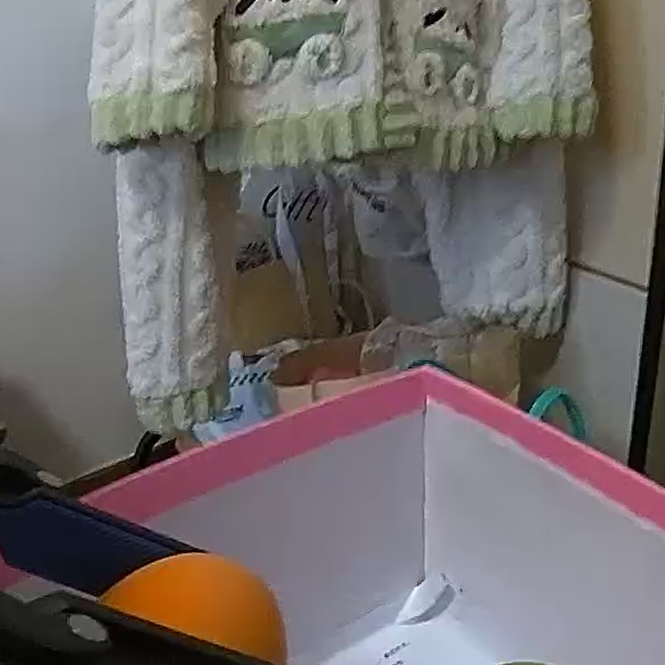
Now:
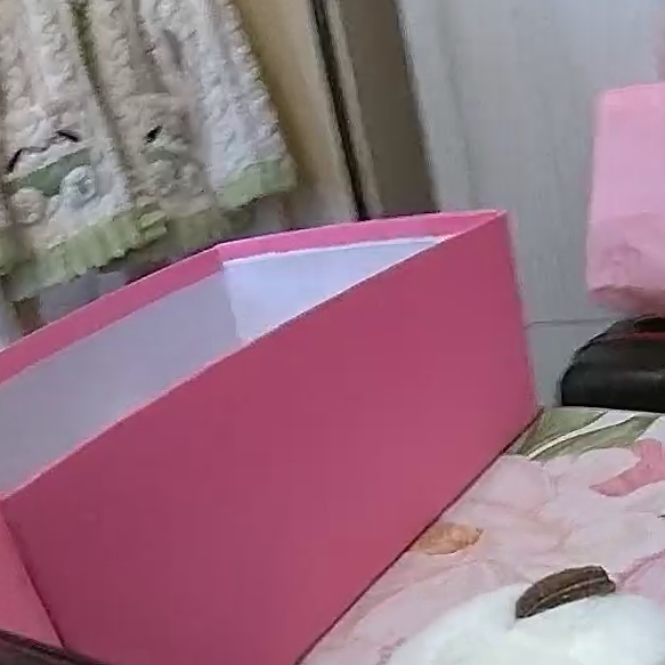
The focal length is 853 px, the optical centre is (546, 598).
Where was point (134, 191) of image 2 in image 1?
[387, 81]
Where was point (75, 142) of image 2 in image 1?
[330, 0]
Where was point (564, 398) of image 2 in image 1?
out of view
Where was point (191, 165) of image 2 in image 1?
[469, 68]
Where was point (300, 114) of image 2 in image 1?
[621, 54]
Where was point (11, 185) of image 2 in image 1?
[234, 32]
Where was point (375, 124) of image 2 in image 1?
out of view
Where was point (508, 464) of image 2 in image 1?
out of view
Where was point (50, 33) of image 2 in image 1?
out of view
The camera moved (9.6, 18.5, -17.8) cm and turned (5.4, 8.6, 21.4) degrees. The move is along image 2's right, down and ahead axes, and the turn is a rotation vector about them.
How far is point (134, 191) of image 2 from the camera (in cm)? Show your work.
Same point in image 1: (387, 81)
Lens distortion: too large to triangulate
Depth by eye ≈ 91.0 cm
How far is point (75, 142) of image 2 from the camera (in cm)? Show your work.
Same point in image 1: (330, 0)
Lens distortion: too large to triangulate
Depth by eye ≈ 81.6 cm
